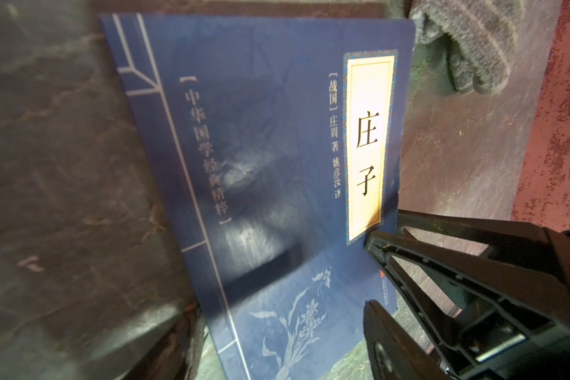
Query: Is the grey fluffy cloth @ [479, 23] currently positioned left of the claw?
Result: No
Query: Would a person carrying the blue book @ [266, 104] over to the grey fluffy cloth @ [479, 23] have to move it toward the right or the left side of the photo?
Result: Right
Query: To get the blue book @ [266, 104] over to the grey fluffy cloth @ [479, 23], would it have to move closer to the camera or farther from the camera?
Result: Farther
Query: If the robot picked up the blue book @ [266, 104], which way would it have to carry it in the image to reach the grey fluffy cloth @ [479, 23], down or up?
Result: Up
